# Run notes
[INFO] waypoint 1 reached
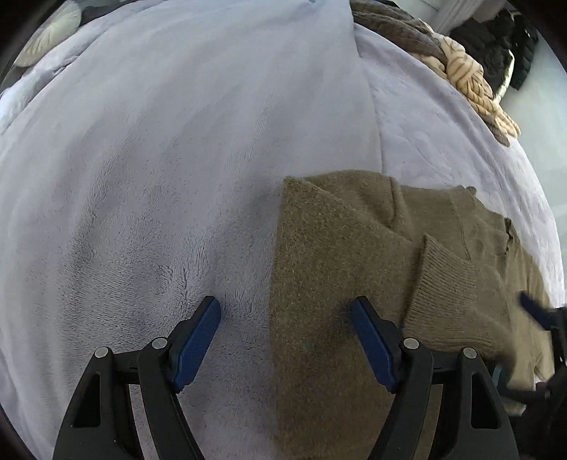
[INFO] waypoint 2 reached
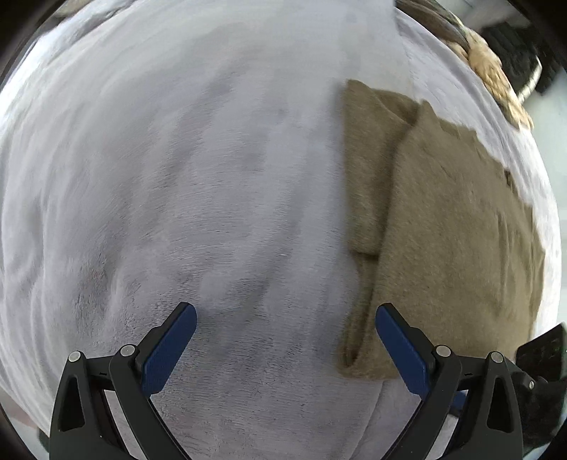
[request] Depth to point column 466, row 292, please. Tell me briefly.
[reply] Approximately 0.170 meters.
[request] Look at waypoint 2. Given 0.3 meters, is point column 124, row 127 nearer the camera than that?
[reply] yep
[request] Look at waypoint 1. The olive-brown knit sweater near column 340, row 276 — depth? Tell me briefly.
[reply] I'd say 0.125 meters.
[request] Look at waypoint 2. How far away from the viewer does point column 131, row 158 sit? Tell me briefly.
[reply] Depth: 0.149 meters.
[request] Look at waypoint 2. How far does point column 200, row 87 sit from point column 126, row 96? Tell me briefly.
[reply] About 0.089 meters, straight-line.
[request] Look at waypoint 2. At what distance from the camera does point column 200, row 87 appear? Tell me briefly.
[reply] About 0.165 meters from the camera.
